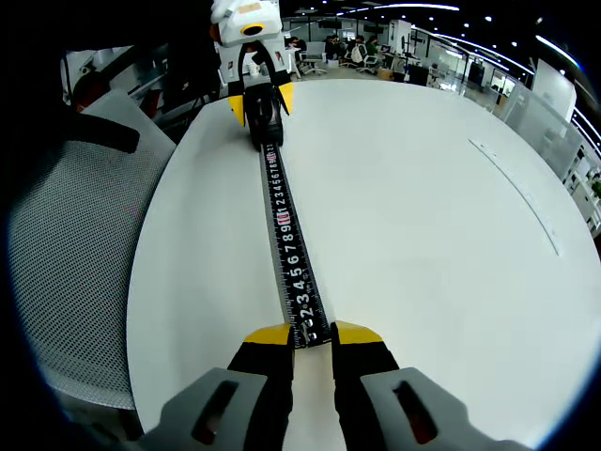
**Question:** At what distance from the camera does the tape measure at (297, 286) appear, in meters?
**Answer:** 0.130 meters

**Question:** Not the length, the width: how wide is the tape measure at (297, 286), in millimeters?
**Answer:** 26 millimeters

